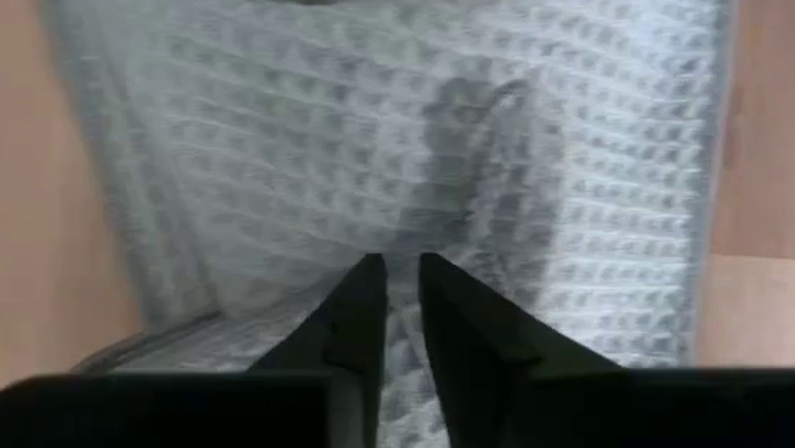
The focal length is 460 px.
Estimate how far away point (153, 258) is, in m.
0.124
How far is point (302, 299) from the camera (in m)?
0.119
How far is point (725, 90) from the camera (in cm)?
13.4
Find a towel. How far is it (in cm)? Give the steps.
Location: (398, 226)
Edges: (106, 190), (714, 190)
Span in pixels = 714 − 106 = 608 px
Actual span ≈ 17.1 cm
Depth = focal length × actual span / span in pixels = 460 × 17.1 / 608 = 12.9 cm
